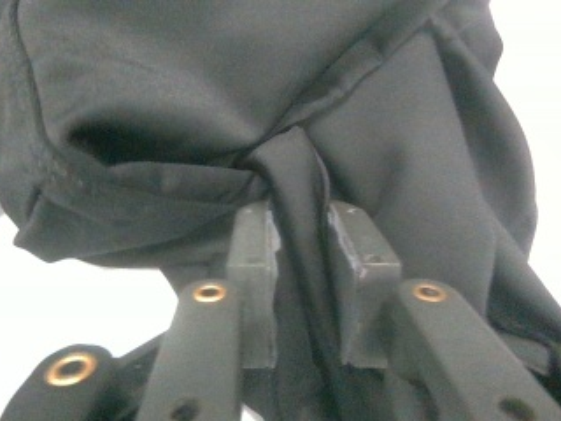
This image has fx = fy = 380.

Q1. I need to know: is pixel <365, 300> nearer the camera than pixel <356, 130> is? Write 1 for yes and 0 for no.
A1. 1

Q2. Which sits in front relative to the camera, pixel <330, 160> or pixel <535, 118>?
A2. Pixel <330, 160>.

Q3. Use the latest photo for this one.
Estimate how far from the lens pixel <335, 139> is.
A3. 11.2 cm.

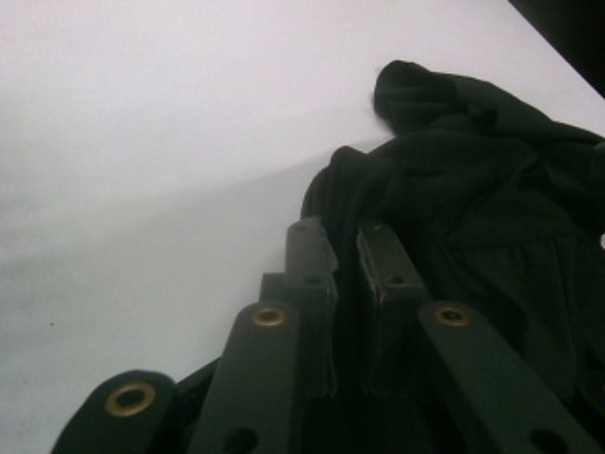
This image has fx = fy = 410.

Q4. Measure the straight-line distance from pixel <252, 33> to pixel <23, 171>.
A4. 18.9 cm.

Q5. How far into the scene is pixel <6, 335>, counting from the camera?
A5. 14.8 cm.

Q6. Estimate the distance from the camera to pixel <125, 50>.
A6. 24.4 cm.

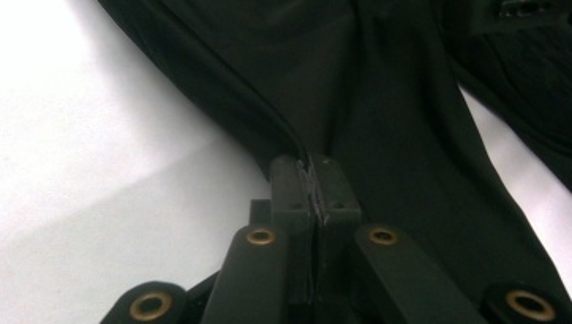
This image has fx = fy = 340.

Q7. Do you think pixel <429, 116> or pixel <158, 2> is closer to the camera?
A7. Pixel <158, 2>.

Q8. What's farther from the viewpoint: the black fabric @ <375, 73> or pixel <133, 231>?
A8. The black fabric @ <375, 73>.

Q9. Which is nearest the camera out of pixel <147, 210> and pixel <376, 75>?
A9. Pixel <147, 210>.

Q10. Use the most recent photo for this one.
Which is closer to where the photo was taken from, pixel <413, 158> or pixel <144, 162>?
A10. Pixel <144, 162>.

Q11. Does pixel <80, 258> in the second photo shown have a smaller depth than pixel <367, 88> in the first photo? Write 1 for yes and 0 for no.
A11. 0

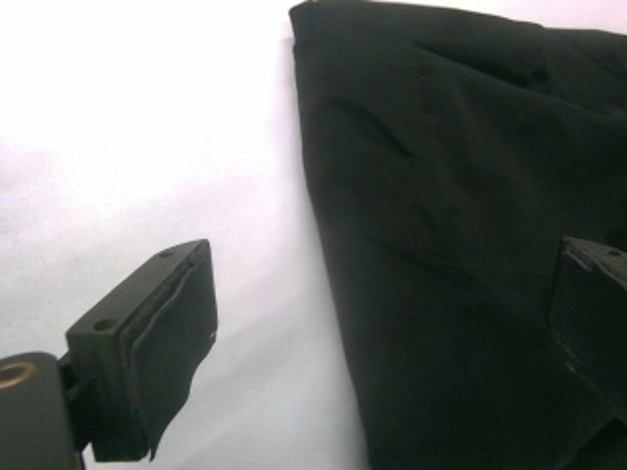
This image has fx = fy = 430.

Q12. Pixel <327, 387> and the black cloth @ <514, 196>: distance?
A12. 11.5 cm.

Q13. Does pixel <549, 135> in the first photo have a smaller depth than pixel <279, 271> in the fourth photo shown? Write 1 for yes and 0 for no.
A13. 0

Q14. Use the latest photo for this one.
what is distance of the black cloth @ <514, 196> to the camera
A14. 18.2 cm.

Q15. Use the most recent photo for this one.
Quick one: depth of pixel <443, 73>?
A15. 19.7 cm.

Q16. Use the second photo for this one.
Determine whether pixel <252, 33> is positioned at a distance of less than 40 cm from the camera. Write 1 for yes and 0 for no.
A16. 1

